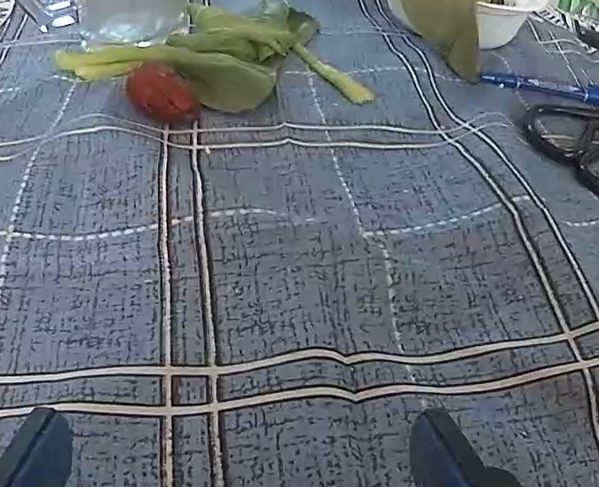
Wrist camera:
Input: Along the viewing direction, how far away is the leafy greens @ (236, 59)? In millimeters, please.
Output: Approximately 307 millimeters.
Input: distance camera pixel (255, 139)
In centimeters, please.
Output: Somewhere near 28.0 centimeters.
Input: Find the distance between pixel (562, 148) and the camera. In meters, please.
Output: Maybe 0.305 meters.
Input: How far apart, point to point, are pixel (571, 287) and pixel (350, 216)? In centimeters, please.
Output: It comes to 10.3 centimeters.
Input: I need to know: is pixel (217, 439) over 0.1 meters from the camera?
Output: Yes.
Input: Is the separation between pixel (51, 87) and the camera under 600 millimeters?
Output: Yes.
